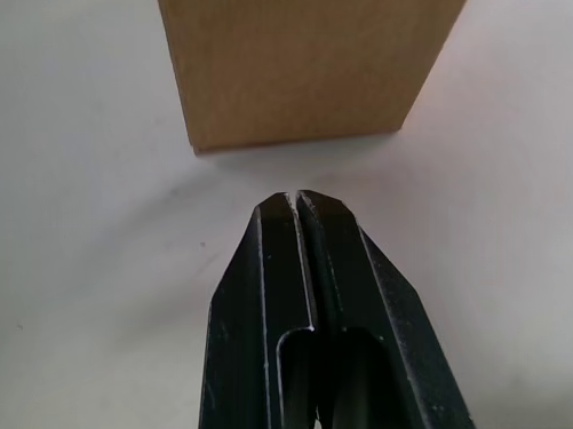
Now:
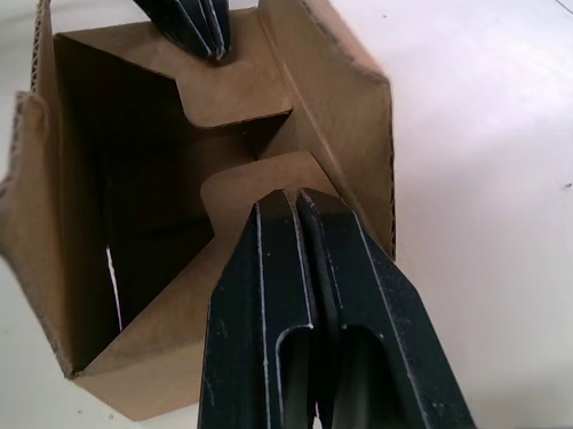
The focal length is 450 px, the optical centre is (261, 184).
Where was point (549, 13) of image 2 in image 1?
out of view
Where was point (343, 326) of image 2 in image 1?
on the gripper
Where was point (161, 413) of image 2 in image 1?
hidden
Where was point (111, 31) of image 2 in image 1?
out of view
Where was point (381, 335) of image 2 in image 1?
on the gripper
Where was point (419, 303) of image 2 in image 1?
on the gripper
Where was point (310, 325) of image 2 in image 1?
on the gripper
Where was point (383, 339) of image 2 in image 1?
on the gripper
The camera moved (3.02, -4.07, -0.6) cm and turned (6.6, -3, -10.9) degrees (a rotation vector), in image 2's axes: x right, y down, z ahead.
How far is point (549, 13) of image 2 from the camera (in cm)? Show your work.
Match in image 1: out of view, so can't triangulate
Depth ≈ 23.6 cm
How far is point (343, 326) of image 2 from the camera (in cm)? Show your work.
Match in image 1: it moves with the camera, so can't triangulate
Depth ≈ 6.0 cm
